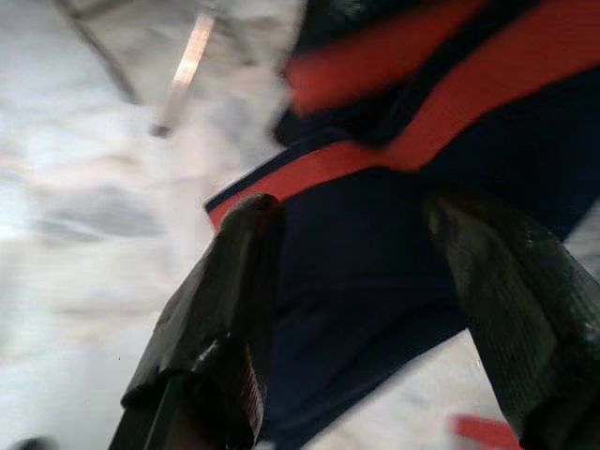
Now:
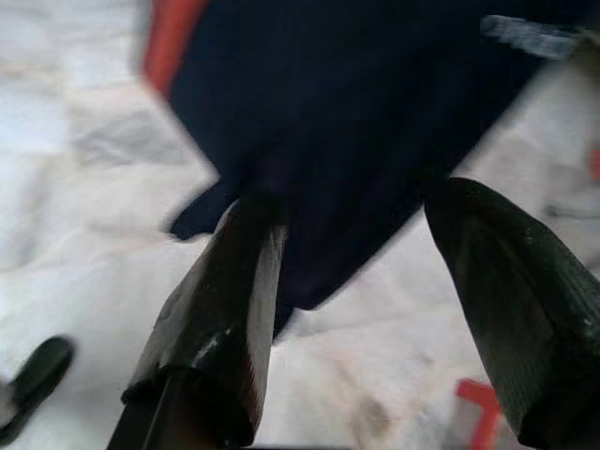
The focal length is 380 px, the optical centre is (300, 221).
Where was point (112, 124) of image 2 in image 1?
[76, 202]
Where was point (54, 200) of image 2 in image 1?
[19, 287]
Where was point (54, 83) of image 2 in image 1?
[13, 167]
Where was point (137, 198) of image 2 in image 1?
[108, 274]
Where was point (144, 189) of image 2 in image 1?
[115, 264]
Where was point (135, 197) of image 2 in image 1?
[106, 273]
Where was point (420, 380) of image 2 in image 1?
[415, 423]
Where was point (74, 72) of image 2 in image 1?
[34, 154]
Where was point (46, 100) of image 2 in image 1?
[5, 185]
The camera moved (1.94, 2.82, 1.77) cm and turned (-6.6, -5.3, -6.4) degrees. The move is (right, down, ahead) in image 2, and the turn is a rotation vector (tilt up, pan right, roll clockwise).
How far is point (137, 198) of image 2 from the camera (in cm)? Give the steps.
Match in image 1: (108, 274)
Lens distortion: small
Without the rotation = (108, 274) rotated by (6.6, 5.3, 6.4) degrees = (149, 210)
Disparity in x = 149 − 137 = 12 px
Pixels from centre = 149 − 300 = -151 px
Depth = (focal length × move right − pixels from centre × move ahead) ÷ disparity = (380 × 1.94 − (-151) × 1.77) ÷ 12 = (737.2 − (-267.27)) ÷ 12 = 1004.47 ÷ 12 = 83.7 cm
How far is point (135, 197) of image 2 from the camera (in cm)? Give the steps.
Match in image 1: (106, 273)
Lens distortion: small
Without the rotation = (106, 273) rotated by (6.6, 5.3, 6.4) degrees = (147, 209)
Disparity in x = 147 − 135 = 12 px
Pixels from centre = 147 − 300 = -153 px
Depth = (focal length × move right − pixels from centre × move ahead) ÷ disparity = (380 × 1.94 − (-153) × 1.77) ÷ 12 = (737.2 − (-270.81)) ÷ 12 = 1008.01 ÷ 12 = 84.0 cm
